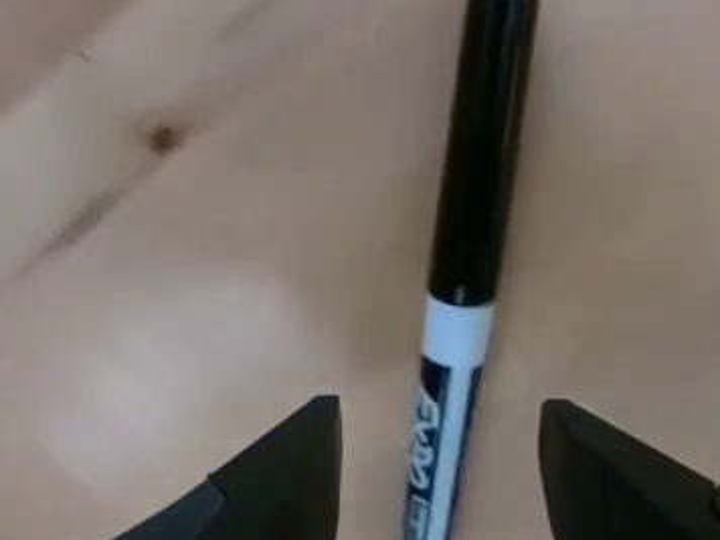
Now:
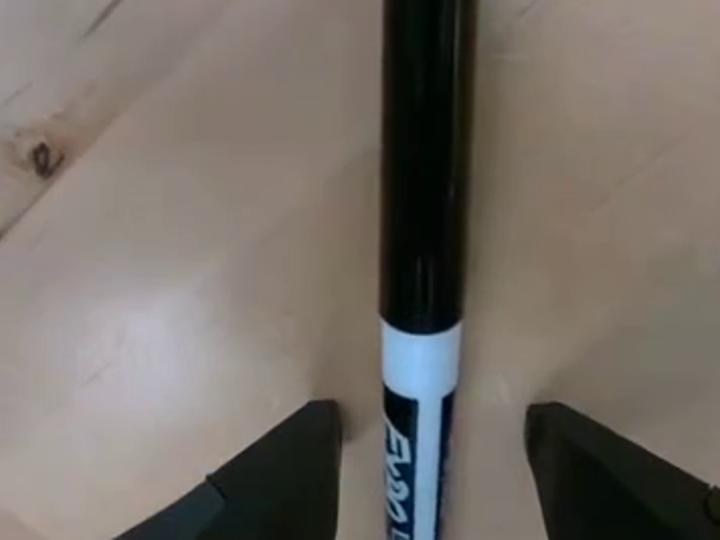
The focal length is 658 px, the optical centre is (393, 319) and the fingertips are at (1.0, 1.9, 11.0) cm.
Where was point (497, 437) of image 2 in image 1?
[514, 424]
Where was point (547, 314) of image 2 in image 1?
[573, 311]
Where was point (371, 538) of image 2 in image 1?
[388, 509]
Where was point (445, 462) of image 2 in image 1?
[468, 434]
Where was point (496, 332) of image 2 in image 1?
[524, 327]
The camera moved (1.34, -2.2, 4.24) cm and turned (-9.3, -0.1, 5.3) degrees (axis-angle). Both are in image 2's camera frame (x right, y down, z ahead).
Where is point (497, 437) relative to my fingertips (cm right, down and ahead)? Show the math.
Match in image 1: (514, 424)
Lens distortion: small
Without the rotation = (514, 424) rotated by (9.3, 0.1, -5.3) degrees = (518, 305)
Parallax in y = 305 - 437 = -132 px
Pixels from centre = 305 - 319 = -14 px
Depth = (focal length * move down - pixels from centre * move ahead) / parallax = (658 * (-2.2) - (-14) * 4.24) / (-132) = (-1447.6 - (-59.36)) / (-132) = -1388.24 / (-132) = 10.5 cm
Right of the camera = (x - centre x) * depth / focal length = (497 - 393) * 10.5 / 658 = 1.7 cm
Down from the camera = (y - centre y) * depth / focal length = (437 - 319) * 10.5 / 658 = 1.9 cm
From the fingertips = (right, down, depth) - fingertips = (1.7, 1.9, 10.5) - (1.0, 1.9, 11.0) = (0.7, 0.0, -0.5) cm
If I closed now, would that point be between the fingertips? yes
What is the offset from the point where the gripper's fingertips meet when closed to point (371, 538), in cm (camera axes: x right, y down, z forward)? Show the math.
Match in image 1: (388, 509)
Lens distortion: small
Without the rotation = (388, 509) rotated by (9.3, 0.1, -5.3) degrees = (401, 397)
Parallax in y = 397 - 538 = -141 px
Pixels from centre = 397 - 319 = 78 px
Depth = (focal length * move down - pixels from centre * move ahead) / parallax = (658 * (-2.2) - 78 * 4.24) / (-141) = (-1447.6 - 330.72) / (-141) = -1778.32 / (-141) = 12.6 cm
Right of the camera = (x - centre x) * depth / focal length = (371 - 393) * 12.6 / 658 = -0.4 cm
Down from the camera = (y - centre y) * depth / focal length = (538 - 319) * 12.6 / 658 = 4.2 cm
From the fingertips = (right, down, depth) - fingertips = (-0.4, 4.2, 12.6) - (1.0, 1.9, 11.0) = (-1.4, 2.3, 1.6) cm
If I closed now, would that point be between the fingertips? no
